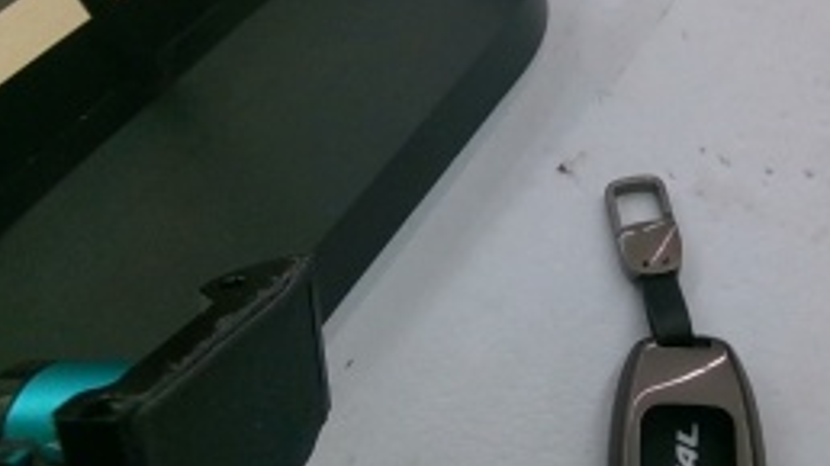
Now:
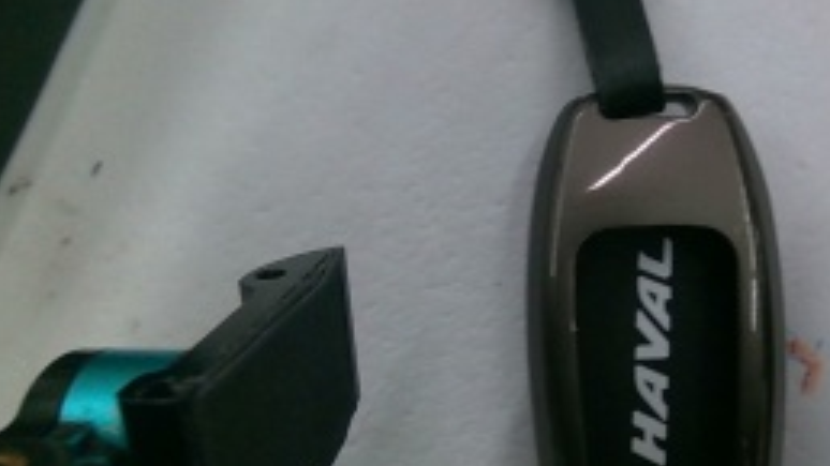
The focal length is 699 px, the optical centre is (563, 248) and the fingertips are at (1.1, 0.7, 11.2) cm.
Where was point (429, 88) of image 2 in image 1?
[554, 334]
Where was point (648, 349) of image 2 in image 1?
out of view
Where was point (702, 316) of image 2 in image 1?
out of view
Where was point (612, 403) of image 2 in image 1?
out of view
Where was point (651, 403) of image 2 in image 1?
out of view
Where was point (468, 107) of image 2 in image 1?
[576, 347]
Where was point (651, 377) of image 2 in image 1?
out of view
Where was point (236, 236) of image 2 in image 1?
[425, 409]
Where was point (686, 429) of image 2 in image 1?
out of view
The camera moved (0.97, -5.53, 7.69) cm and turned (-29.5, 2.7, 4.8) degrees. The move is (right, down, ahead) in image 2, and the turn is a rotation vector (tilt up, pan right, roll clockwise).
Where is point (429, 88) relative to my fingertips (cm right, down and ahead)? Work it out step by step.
Same point in image 1: (554, 334)
Lens distortion: small
Corrected for the turn = (554, 334) rotated by (29.5, -2.7, -4.8) degrees = (510, -39)
Disparity in y = -39 - 88 = -127 px
Pixels from centre = -39 - 248 = -287 px
Depth = (focal length * move down - pixels from centre * move ahead) / disparity = (699 * (-5.53) - (-287) * 7.69) / (-127) = (-3865.47 - (-2207.03)) / (-127) = -1658.44 / (-127) = 13.1 cm
Right of the camera = (x - centre x) * depth / focal length = (429 - 563) * 13.1 / 699 = -2.5 cm
Down from the camera = (y - centre y) * depth / focal length = (88 - 248) * 13.1 / 699 = -3.0 cm
From the fingertips = (right, down, depth) - fingertips = (-2.5, -3.0, 13.1) - (1.1, 0.7, 11.2) = (-3.6, -3.7, 1.9) cm
Between the fingers? no
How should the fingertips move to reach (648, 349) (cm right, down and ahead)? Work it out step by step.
Same point in image 1: out of view, so can't triangulate
Estimated depth ≈ 11.9 cm
Right of the camera = (x - centre x) * depth / focal length = (648 - 563) * 11.9 / 699 = 1.4 cm
Down from the camera = (y - centre y) * depth / focal length = (349 - 248) * 11.9 / 699 = 1.7 cm
From the fingertips = (right, down, depth) - fingertips = (1.4, 1.7, 11.9) - (1.1, 0.7, 11.2) = (0.3, 1.0, 0.7) cm
Between the fingers? maybe
